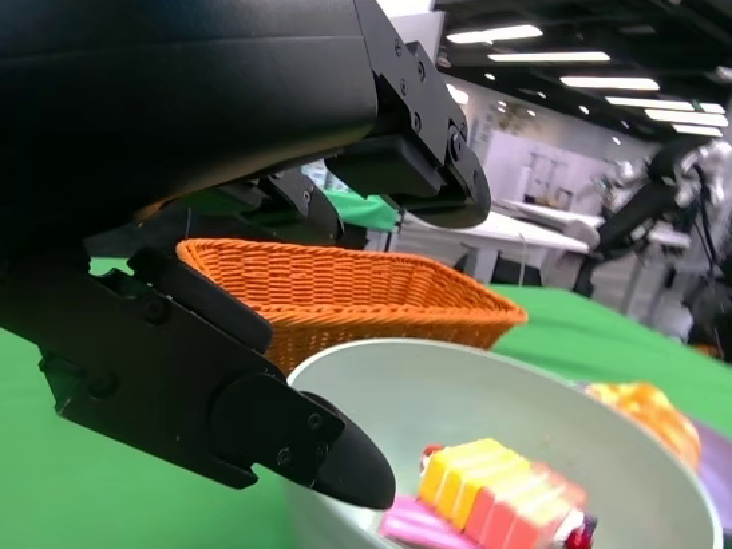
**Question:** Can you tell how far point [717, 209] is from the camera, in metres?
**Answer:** 2.44

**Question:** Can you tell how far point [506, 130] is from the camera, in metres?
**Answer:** 6.11

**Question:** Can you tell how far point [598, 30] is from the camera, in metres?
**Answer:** 5.59

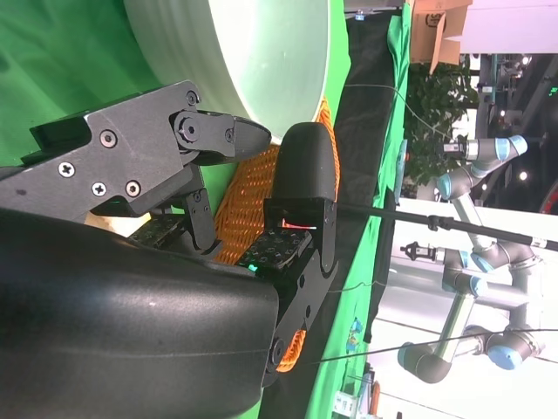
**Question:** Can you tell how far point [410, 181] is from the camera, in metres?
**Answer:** 4.29

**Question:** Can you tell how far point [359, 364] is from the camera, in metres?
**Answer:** 1.14

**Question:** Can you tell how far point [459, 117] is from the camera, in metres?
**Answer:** 3.94

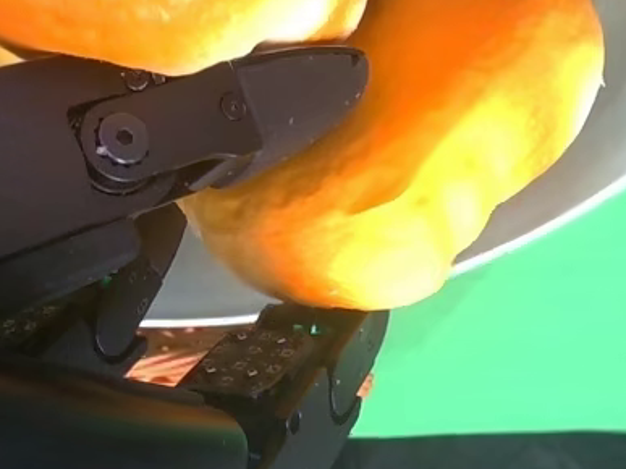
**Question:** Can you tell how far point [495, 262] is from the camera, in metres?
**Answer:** 0.34

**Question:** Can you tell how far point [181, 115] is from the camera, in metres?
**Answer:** 0.11

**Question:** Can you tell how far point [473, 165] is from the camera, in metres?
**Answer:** 0.15

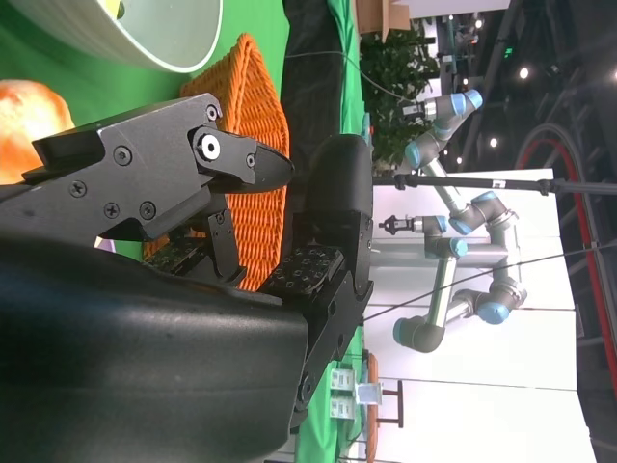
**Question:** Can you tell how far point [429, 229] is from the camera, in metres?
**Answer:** 1.52

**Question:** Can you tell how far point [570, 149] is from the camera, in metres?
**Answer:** 4.13

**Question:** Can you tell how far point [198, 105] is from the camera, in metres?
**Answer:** 0.10

